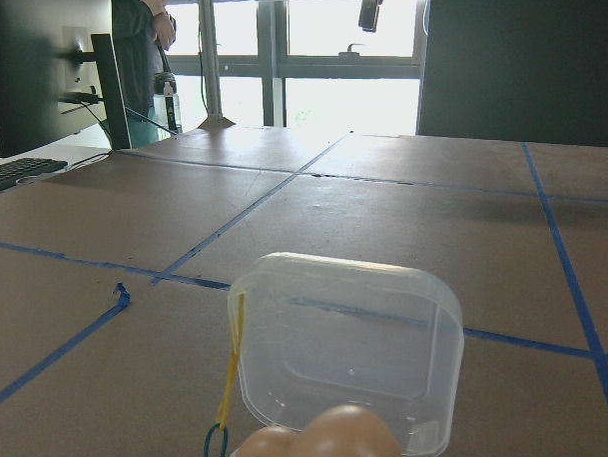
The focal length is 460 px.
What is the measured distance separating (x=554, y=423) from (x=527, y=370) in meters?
0.052

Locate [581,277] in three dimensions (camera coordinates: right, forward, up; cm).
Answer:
(28.8, 47.8, -5.1)

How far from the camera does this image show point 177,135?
1183mm

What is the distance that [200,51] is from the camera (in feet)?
4.134

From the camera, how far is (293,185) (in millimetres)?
778

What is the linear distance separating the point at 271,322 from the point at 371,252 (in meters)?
0.330

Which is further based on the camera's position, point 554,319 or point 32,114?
point 32,114

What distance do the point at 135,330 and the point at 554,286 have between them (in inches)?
15.78

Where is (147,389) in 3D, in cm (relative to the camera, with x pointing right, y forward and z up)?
(-11.1, 33.0, -11.4)

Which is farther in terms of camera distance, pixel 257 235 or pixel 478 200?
pixel 478 200

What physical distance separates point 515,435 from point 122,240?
18.50 inches

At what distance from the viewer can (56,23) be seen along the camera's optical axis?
0.909 meters

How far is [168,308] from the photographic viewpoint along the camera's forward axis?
1.409ft

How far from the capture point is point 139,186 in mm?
778

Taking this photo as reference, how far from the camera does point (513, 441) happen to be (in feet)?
0.930

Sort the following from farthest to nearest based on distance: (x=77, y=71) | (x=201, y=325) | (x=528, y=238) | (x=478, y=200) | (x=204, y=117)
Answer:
(x=204, y=117) > (x=77, y=71) > (x=478, y=200) > (x=528, y=238) > (x=201, y=325)

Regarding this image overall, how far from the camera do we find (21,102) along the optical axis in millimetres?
826
